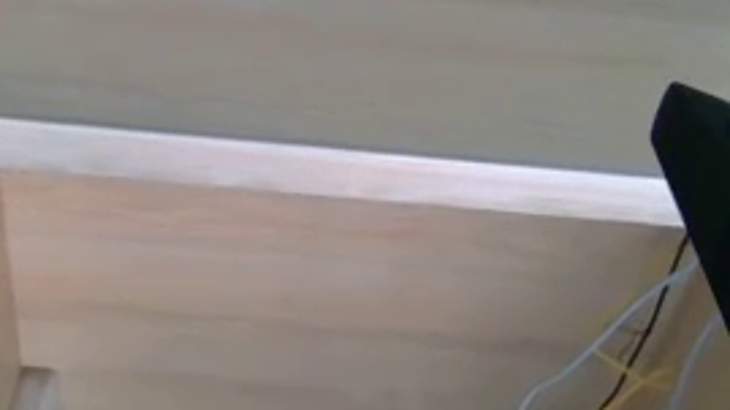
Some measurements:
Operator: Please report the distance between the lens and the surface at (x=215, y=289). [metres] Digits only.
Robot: 0.981
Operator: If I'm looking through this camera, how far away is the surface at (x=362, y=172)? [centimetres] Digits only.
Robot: 26.6
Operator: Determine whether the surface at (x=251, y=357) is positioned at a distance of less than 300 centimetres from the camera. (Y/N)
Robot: Y
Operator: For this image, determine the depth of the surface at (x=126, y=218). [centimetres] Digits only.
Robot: 90.2
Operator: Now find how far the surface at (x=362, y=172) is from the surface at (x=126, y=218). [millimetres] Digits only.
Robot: 682
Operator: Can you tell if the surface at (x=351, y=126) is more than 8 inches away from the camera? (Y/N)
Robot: Y
